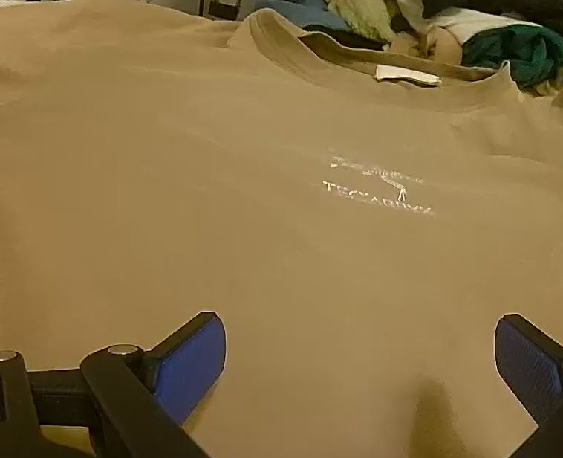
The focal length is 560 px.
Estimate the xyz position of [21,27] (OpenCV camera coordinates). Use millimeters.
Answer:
(-204, -146, 369)

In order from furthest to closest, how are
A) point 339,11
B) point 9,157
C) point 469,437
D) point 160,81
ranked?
point 339,11
point 160,81
point 9,157
point 469,437

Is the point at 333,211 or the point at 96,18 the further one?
the point at 96,18

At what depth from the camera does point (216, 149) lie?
29.4 centimetres

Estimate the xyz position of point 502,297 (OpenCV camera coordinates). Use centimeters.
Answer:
(10.2, 3.3, 24.2)

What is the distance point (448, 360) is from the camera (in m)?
0.21

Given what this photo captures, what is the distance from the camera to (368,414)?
0.18m

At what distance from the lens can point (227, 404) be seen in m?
0.18

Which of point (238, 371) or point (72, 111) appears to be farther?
point (72, 111)

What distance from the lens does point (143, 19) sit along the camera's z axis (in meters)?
0.41

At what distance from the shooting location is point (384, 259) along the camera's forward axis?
247mm

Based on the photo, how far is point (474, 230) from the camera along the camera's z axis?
0.28m

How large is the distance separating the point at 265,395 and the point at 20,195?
0.15 m

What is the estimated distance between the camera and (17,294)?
0.659 ft

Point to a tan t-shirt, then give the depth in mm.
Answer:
(238, 192), 269 mm

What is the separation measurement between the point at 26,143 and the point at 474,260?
240mm

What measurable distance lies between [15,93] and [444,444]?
30.1 cm

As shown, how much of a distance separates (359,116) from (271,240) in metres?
0.14
